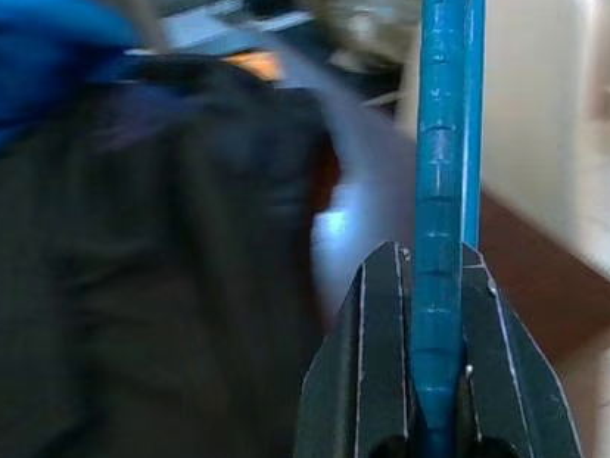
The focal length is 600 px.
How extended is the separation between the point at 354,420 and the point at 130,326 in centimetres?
20.2

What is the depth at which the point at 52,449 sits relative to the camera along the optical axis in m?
0.228

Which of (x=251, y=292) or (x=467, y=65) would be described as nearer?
(x=467, y=65)

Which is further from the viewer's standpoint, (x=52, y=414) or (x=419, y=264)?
(x=52, y=414)

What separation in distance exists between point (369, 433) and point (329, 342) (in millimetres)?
18

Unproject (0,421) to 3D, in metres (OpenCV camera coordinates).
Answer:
(-0.108, 0.068, 0.233)

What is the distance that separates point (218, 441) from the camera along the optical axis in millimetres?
239

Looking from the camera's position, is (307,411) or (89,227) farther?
(89,227)

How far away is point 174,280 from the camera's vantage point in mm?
273

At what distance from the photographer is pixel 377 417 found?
68 millimetres

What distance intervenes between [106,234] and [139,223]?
1.4 centimetres

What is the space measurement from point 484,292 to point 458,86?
0.031 metres

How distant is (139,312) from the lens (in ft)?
0.853

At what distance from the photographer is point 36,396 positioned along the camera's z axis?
0.237 metres

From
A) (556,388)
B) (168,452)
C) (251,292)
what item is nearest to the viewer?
(556,388)

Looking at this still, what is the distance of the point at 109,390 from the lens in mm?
240

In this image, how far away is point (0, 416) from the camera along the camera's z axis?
23.5 centimetres

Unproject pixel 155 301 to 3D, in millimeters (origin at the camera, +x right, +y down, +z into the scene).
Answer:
(-62, 30, 265)

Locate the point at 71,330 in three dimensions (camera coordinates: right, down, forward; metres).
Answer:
(-0.091, 0.039, 0.251)

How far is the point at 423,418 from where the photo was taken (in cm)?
7.4

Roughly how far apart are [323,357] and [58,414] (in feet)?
0.604

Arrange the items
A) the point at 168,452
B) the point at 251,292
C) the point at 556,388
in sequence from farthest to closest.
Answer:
the point at 251,292 → the point at 168,452 → the point at 556,388

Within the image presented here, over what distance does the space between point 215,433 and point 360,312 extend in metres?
0.173
